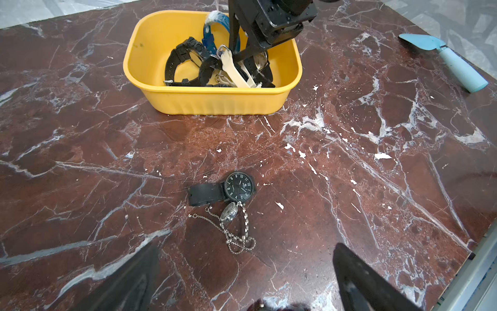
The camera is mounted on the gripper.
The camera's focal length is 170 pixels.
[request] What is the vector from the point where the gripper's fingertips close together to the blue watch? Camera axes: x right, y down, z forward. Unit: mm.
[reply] (-48, -250, 174)
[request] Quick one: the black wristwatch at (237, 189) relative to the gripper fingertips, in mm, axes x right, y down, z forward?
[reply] (-13, -8, 132)
